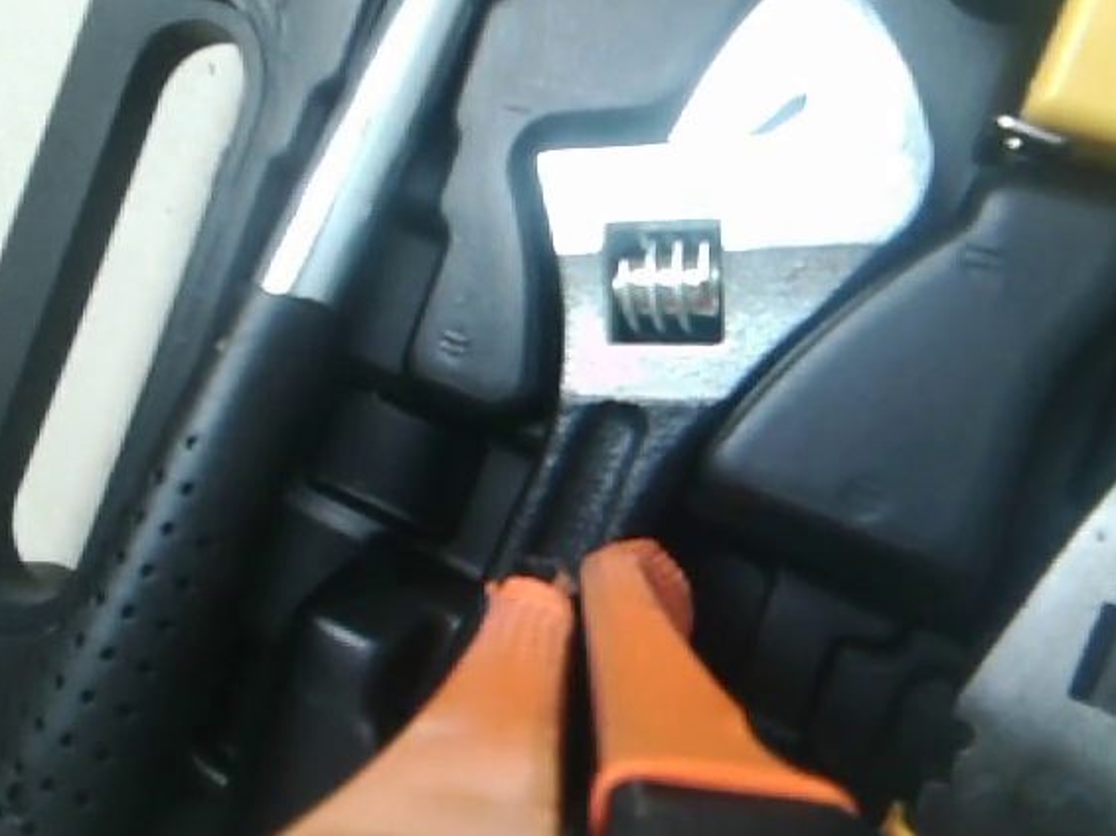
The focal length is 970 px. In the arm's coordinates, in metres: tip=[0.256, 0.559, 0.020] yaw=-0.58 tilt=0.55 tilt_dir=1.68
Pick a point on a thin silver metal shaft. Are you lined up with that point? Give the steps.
Thin silver metal shaft: pixel (320, 236)
Going straight down, the gripper lands at: (598, 618)
Error right in the picture: about -0.039 m
Error up in the picture: about 0.051 m
Picture right, in the arm's axes = (cos(yaw), sin(yaw)) = (cos(-0.58), sin(-0.58)) = (0.836, -0.548)
Picture up, in the arm's axes = (-sin(yaw), cos(yaw)) = (0.548, 0.836)
Move = error right * picture right + error up * picture up = -0.039 * (0.836, -0.548) + 0.051 * (0.548, 0.836) = (-0.005, 0.064) m
Goal = tip + move = (0.256, 0.559) + (-0.005, 0.064) = (0.251, 0.623) m
Distance to move = sqrt((-0.005)^2 + 0.064^2) = 0.064 m
Lined up (within 0.02 m)? 0.064 >= 0.02, so no
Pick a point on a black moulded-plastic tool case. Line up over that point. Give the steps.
Black moulded-plastic tool case: pixel (866, 508)
Going straight down, the gripper lands at: (598, 618)
Error right in the picture: about 0.034 m
Error up in the picture: about 0.016 m
Picture right, in the arm's axes = (cos(yaw), sin(yaw)) = (cos(-0.58), sin(-0.58)) = (0.836, -0.548)
Picture up, in the arm's axes = (-sin(yaw), cos(yaw)) = (0.548, 0.836)
Move = error right * picture right + error up * picture up = 0.034 * (0.836, -0.548) + 0.016 * (0.548, 0.836) = (0.037, -0.005) m
Goal = tip + move = (0.256, 0.559) + (0.037, -0.005) = (0.293, 0.554) m
Distance to move = sqrt(0.037^2 + (-0.005)^2) = 0.037 m
Lined up before the move (within 0.02 m)? 0.037 >= 0.02, so no
